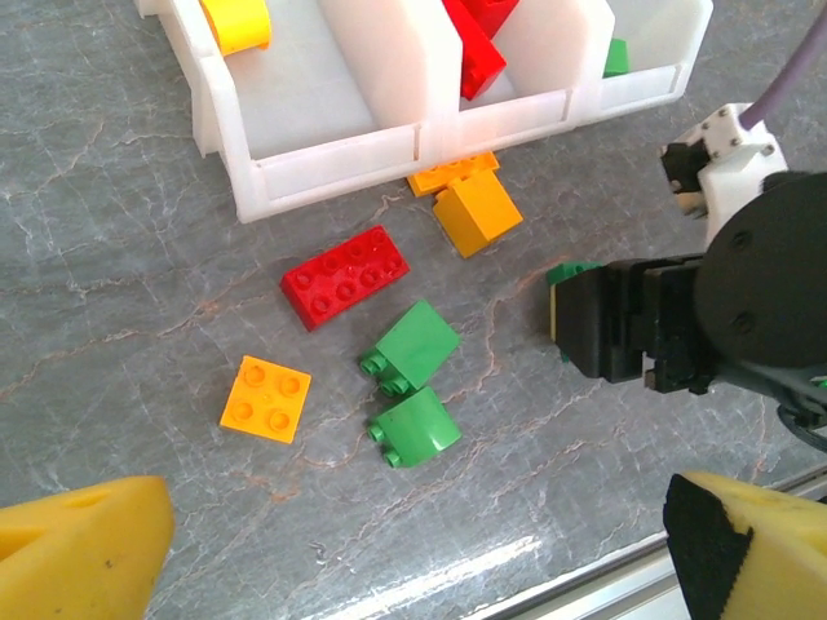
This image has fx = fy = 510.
Query: Does the orange lego @ x=268, y=394 lie left or right of the jaws?
1) left 2) right
Result: 1) left
Query: does the green brick @ x=408, y=354 fall within 0.091 meters of gripper tips
1) No 2) Yes
Result: 1) No
Query: Advance the TCP 0.4 meters along its approach direction: would it remain short of the red lego @ x=334, y=280?
1) No 2) Yes
Result: 1) No
Query: What direction, left or right, puts the gripper in line with the red lego @ x=334, y=280?
1) left 2) right
Result: 1) left
Query: Forward distance along the gripper's pointing direction, fingertips to the orange lego @ x=268, y=394?
1) 0.017 meters 2) 0.060 meters 3) 0.032 meters 4) 0.114 meters
Result: 4) 0.114 meters
